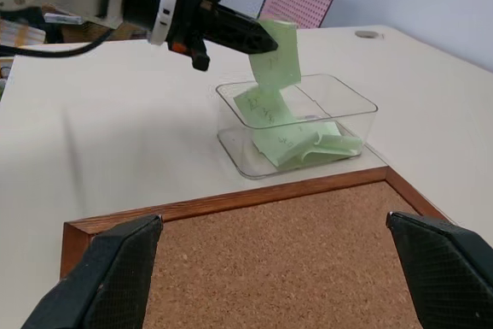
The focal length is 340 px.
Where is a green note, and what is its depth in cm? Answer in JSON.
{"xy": [275, 69], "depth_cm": 35.4}
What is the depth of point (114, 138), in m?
0.37
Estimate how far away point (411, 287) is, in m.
0.09
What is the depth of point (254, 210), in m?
0.27
